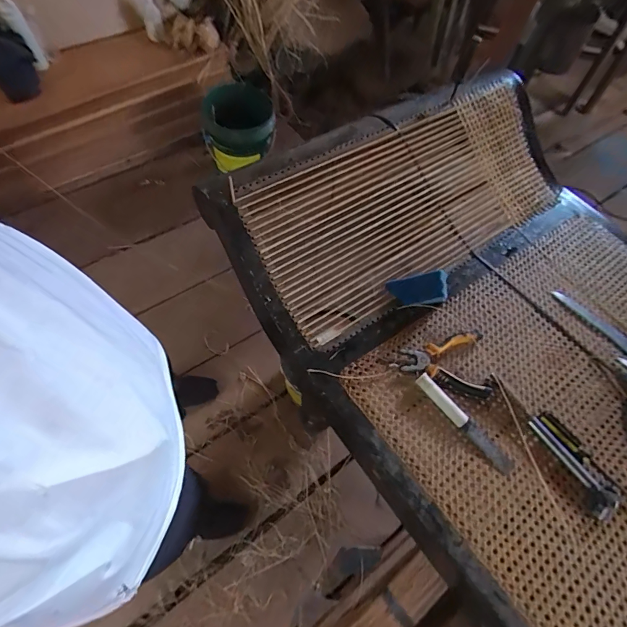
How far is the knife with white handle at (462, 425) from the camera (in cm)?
59.0
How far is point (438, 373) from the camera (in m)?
0.636
